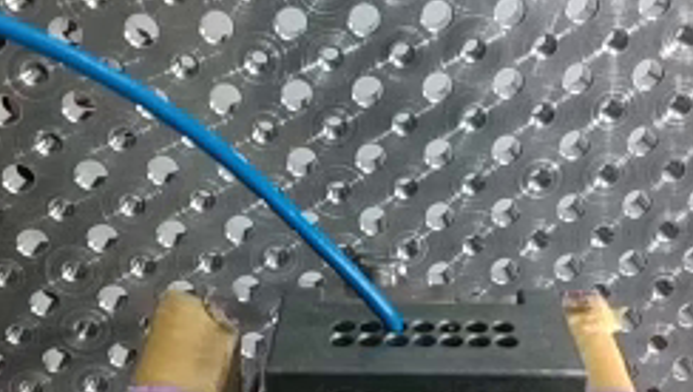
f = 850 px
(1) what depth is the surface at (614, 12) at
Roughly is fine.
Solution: approximately 0.23m
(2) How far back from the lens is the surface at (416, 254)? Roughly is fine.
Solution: approximately 0.26m
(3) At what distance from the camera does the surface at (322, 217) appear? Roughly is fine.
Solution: approximately 0.25m
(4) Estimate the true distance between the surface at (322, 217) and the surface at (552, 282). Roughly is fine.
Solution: approximately 0.08m
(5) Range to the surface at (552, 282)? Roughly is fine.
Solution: approximately 0.27m
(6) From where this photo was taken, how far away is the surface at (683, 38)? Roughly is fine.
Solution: approximately 0.24m
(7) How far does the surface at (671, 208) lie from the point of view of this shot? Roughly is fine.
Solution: approximately 0.26m
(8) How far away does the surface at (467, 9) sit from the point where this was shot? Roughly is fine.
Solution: approximately 0.23m
